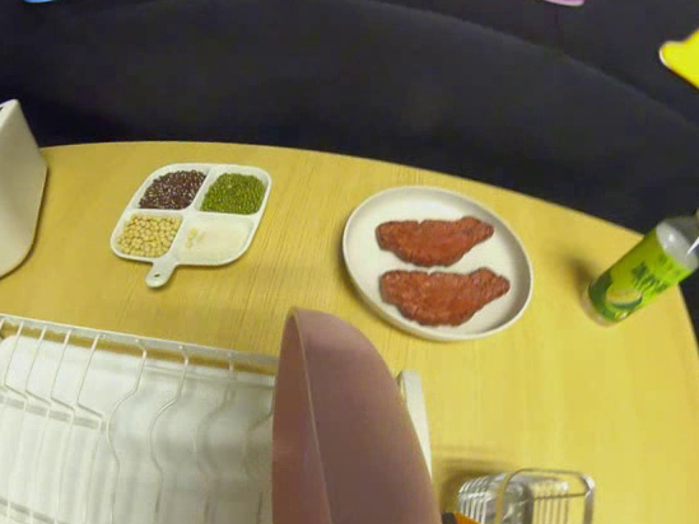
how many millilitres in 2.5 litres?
2500 millilitres
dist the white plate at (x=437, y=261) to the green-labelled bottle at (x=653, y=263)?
approximately 22.0 cm
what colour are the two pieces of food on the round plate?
They're reddish brown.
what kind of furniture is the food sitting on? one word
Table
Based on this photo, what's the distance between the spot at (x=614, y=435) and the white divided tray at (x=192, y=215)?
approximately 51.1 cm
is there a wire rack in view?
Yes, at the lower left.
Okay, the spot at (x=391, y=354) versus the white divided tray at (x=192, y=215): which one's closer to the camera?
the spot at (x=391, y=354)
